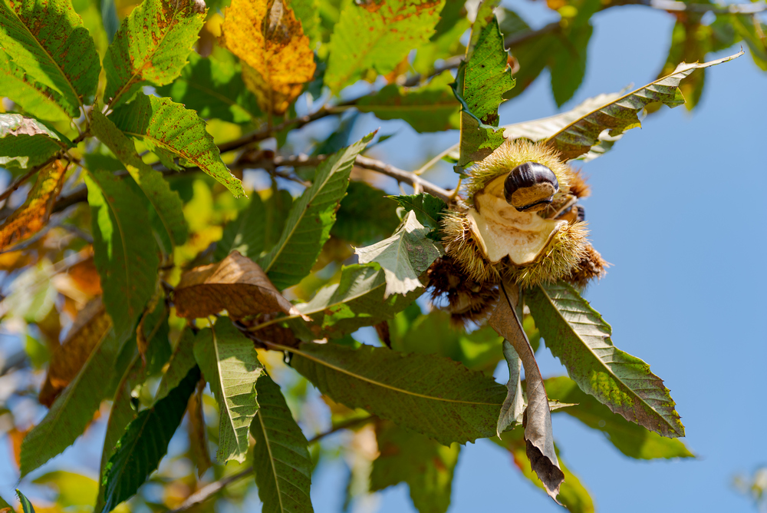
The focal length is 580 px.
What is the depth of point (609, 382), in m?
0.28
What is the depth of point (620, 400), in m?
0.28
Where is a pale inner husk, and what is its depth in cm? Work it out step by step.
Position in the image: (509, 227)
Opposite edges: (474, 204), (544, 250)
Apparent size = √((544 − 474)² + (250 − 204)²) = 84 px
True size ≈ 4.3 cm
Distance = focal length × true size / apparent size = 580 × 4.3 / 84 = 29.7 cm
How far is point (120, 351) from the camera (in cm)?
38.2
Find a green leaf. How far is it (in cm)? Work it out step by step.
Position in the image: (406, 388)
Opposite edges: (294, 356), (496, 415)
Apparent size = √((496 − 294)² + (415 − 356)²) = 210 px
True size ≈ 11.4 cm
Distance = focal length × true size / apparent size = 580 × 11.4 / 210 = 31.5 cm
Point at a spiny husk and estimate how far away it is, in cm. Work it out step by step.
Position in the image: (519, 275)
Opposite edges: (446, 249), (582, 258)
Apparent size = √((582 − 446)² + (258 − 249)²) = 136 px
True size ≈ 6.8 cm
Distance = focal length × true size / apparent size = 580 × 6.8 / 136 = 29.0 cm
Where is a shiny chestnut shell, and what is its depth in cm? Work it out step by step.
Position in the image: (530, 186)
Opposite edges: (504, 194), (557, 180)
Apparent size = √((557 − 504)² + (194 − 180)²) = 55 px
True size ≈ 2.6 cm
Distance = focal length × true size / apparent size = 580 × 2.6 / 55 = 27.4 cm
